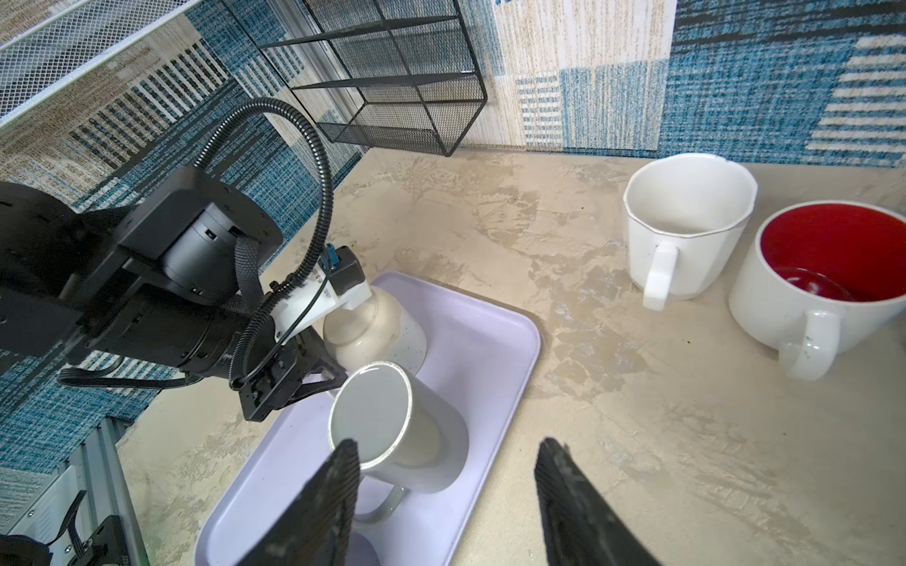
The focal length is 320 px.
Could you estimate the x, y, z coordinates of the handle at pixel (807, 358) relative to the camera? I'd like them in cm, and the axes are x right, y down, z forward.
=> (23.5, 4.9, 20.8)
